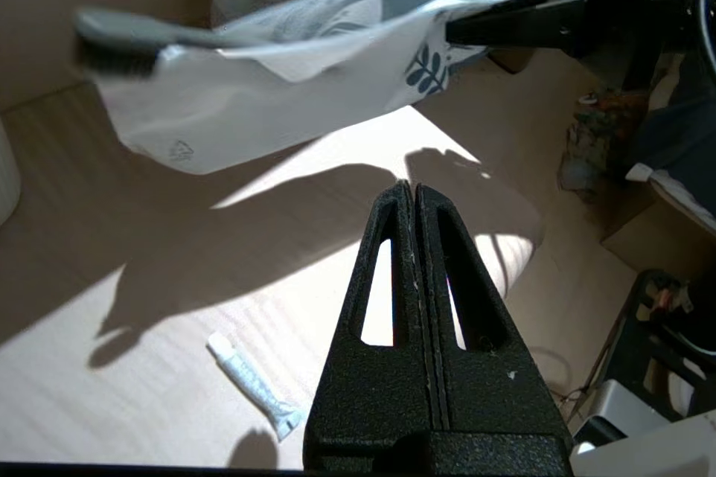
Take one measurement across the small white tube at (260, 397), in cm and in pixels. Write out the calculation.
Actual size ≈ 7.1 cm
Endpoints: (207, 343), (292, 429)
Apparent size = √((292 − 207)² + (429 − 343)²) = 121 px
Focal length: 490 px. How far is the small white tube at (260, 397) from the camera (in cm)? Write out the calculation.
Distance = focal length × actual size / apparent size = 490 × 7.1 / 121 = 28.8 cm
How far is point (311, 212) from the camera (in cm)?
37.0
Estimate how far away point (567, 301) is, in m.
1.433
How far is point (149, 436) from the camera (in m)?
0.254
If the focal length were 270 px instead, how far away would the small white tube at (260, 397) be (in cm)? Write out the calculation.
Distance = focal length × actual size / apparent size = 270 × 7.1 / 121 = 15.8 cm
